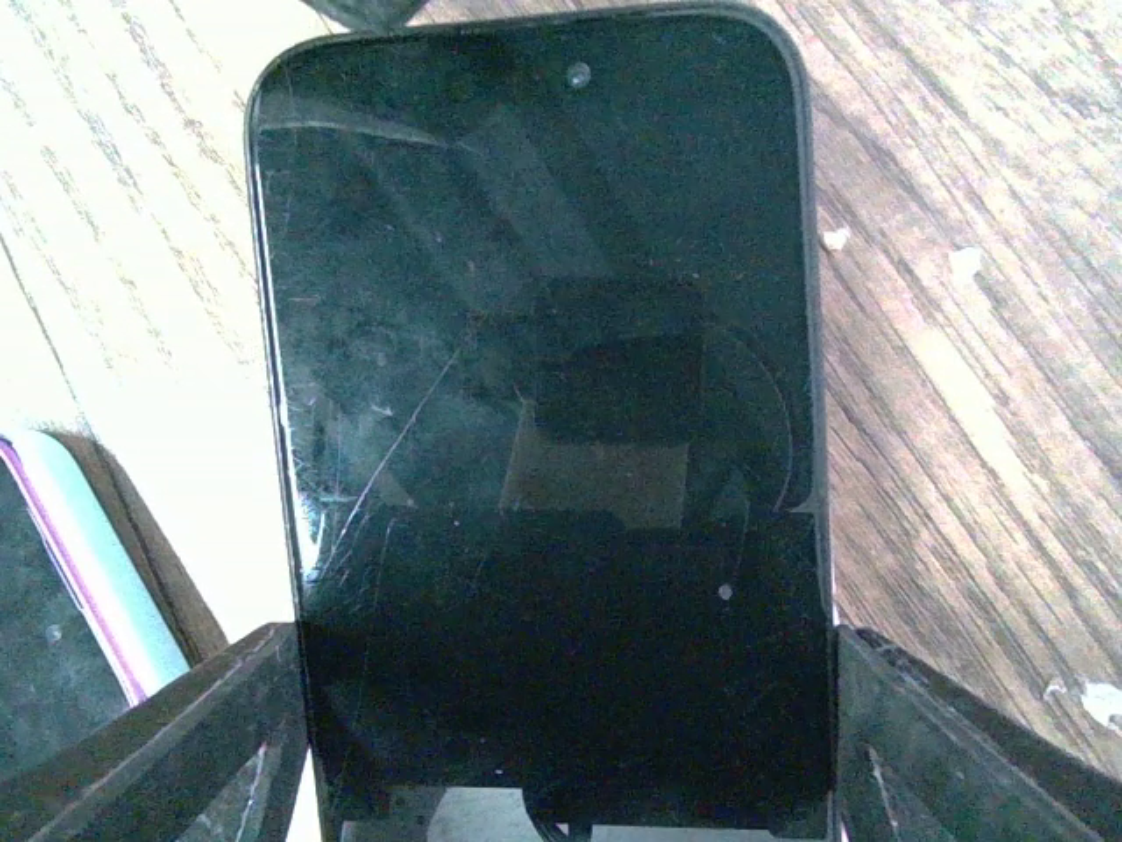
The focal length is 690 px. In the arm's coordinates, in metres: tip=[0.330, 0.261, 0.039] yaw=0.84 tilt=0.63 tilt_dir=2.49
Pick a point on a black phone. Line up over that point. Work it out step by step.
Black phone: pixel (542, 351)
Going straight down, the gripper lands at: (568, 668)
Offset right in the image ~ -0.003 m
Offset up in the image ~ 0.041 m
Image right, in the arm's axes = (cos(yaw), sin(yaw)) = (cos(0.84), sin(0.84)) = (0.667, 0.745)
Image up, in the arm's axes = (-sin(yaw), cos(yaw)) = (-0.745, 0.667)
Move = offset right * image right + offset up * image up = -0.003 * (0.667, 0.745) + 0.041 * (-0.745, 0.667) = (-0.033, 0.025) m
New position = tip + move = (0.330, 0.261) + (-0.033, 0.025) = (0.297, 0.286) m
Distance to move = sqrt((-0.033)**2 + 0.025**2) = 0.041 m
Lined up before moving (within 0.02 m)? 0.041 >= 0.02, so no
